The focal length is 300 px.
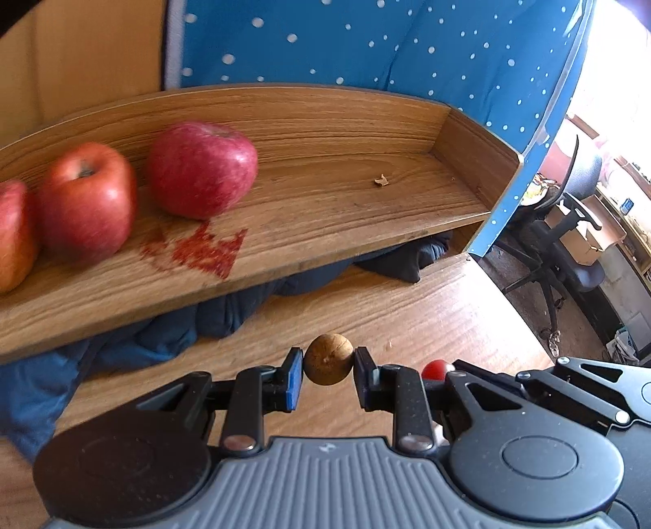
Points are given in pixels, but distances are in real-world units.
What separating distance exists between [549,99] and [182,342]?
479 mm

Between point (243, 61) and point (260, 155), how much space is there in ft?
0.26

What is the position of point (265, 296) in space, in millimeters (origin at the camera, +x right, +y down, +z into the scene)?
(-45, 11, 213)

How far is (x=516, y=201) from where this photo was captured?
0.40 m

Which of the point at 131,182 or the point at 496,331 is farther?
the point at 496,331

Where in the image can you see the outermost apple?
[12,236]

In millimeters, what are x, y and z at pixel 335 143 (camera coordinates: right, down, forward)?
(7, -123, 251)

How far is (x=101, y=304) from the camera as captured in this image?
12.9cm

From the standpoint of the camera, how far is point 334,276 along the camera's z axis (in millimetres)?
257

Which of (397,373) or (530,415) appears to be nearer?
(530,415)

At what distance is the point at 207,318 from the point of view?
192mm

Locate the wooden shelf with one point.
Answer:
(326, 212)

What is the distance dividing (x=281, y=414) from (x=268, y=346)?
0.169 feet

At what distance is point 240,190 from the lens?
166 mm

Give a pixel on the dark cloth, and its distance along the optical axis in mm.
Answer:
(122,342), 158 mm

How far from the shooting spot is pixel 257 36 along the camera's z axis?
14.8 centimetres

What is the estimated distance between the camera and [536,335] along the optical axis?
1.29 m

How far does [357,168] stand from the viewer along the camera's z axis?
0.849ft

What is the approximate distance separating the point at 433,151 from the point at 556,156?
215.4 cm

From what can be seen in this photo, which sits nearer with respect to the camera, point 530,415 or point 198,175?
point 530,415
